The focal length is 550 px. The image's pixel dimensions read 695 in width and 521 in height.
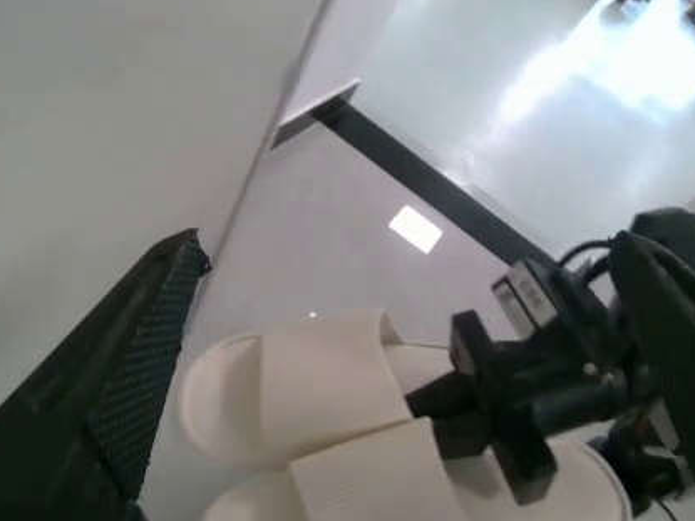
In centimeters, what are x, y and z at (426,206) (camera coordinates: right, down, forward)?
(25.9, -17.5, 178.6)

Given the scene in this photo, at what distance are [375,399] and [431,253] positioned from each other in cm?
137.9

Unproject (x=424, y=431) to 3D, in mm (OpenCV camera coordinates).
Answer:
(40, 88, 281)

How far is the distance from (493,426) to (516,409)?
18 millimetres

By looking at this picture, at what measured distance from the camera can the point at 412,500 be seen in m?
0.26

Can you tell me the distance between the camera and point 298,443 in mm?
287

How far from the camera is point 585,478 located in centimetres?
32.2

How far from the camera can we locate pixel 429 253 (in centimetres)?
164.9

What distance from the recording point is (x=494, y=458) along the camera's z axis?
31.9 cm

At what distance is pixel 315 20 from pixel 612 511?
352 mm

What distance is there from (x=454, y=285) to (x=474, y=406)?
1320 millimetres

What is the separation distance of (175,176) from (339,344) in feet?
0.48

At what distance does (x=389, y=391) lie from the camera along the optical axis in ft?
0.99

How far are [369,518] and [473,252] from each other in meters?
1.54

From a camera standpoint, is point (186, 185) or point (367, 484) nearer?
point (367, 484)

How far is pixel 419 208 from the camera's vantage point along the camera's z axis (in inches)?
69.72

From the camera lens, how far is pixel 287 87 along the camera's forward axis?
38.8 centimetres

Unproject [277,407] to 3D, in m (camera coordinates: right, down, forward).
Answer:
(-0.038, 0.080, 0.295)

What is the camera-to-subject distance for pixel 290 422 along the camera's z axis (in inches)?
11.45
